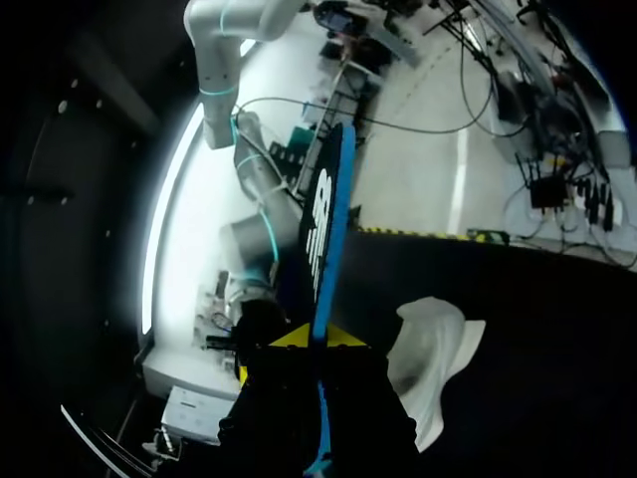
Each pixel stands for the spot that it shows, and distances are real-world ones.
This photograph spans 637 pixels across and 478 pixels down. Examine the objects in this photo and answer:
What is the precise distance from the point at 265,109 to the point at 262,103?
13.6 cm

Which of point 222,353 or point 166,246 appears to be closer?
point 166,246

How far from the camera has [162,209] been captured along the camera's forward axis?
2267 millimetres

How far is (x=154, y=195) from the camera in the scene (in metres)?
2.13

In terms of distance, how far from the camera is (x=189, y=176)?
2.63 meters

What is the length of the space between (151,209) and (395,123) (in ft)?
10.76

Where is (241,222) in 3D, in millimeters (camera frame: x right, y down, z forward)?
(-145, -41, 369)

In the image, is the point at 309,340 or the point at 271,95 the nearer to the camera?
the point at 309,340

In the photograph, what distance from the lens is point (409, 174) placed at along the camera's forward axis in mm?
1684

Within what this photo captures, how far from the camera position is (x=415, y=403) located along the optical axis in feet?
0.56

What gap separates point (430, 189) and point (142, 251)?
3382mm

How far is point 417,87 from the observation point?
1.72 meters

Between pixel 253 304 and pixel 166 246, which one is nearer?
pixel 253 304

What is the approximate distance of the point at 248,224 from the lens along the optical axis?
0.37 meters

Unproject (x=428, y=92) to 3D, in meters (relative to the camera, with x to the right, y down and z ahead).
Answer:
(1.125, -1.575, 1.530)

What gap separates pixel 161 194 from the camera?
2166 mm

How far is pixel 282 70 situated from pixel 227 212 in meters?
2.64

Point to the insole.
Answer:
(320, 229)
